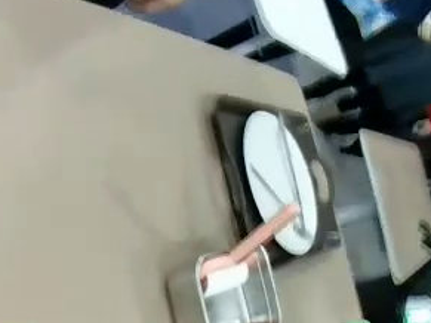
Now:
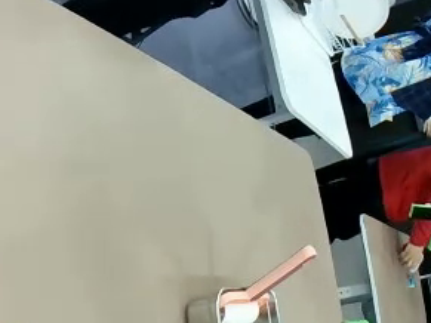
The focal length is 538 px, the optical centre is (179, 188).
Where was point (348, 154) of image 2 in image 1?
[341, 70]
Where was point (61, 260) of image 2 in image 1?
[12, 261]
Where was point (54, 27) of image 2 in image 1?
out of view
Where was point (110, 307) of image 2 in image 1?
[76, 300]
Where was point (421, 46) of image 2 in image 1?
out of view
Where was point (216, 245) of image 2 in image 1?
[196, 202]
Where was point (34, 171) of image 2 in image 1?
out of view
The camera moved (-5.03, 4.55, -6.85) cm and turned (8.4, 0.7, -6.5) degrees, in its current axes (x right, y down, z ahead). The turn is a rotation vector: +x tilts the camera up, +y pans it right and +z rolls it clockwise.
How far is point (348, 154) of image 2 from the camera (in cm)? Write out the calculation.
Same point in image 1: (341, 70)
Lens distortion: too large to triangulate
Estimated depth ≈ 177.4 cm
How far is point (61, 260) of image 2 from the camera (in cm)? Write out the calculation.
Same point in image 1: (12, 261)
Lens distortion: too large to triangulate
Estimated depth ≈ 52.6 cm
